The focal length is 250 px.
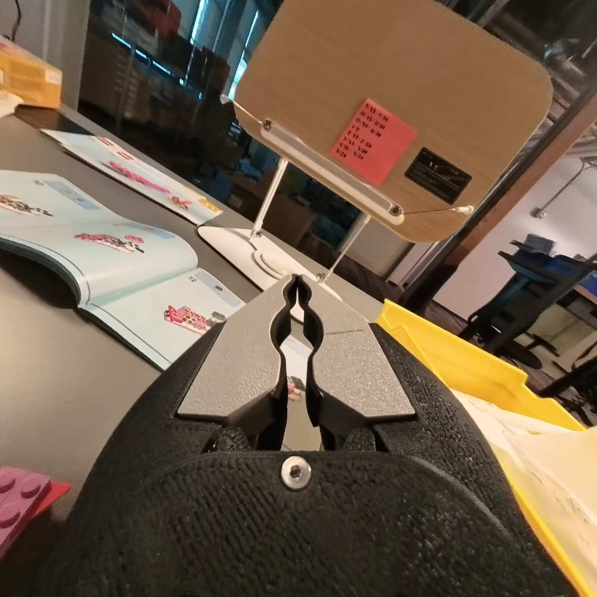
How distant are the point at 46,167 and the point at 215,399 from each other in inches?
15.23

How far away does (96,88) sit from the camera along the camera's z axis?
2746 millimetres

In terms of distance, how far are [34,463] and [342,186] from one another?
337 millimetres

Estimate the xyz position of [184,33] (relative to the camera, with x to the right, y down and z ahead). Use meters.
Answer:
(-1.675, -3.896, 3.682)

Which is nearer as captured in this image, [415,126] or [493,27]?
[415,126]

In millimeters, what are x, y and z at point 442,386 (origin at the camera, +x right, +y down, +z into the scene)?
(41, 25, 72)

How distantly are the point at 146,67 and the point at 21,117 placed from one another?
12.759ft

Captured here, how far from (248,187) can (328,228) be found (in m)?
1.765

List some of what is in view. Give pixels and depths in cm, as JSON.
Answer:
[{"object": "yellow bin", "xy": [452, 365], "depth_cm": 25.8}]

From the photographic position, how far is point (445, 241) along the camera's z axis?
3999 millimetres

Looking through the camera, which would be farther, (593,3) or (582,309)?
(593,3)

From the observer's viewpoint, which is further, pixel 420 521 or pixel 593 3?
pixel 593 3

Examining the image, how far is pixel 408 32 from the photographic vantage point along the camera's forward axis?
299mm

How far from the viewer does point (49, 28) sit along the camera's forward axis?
2162 millimetres

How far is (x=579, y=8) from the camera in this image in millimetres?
2074

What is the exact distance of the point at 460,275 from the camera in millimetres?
4506

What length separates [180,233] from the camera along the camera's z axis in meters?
0.332

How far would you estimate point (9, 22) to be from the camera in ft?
6.909
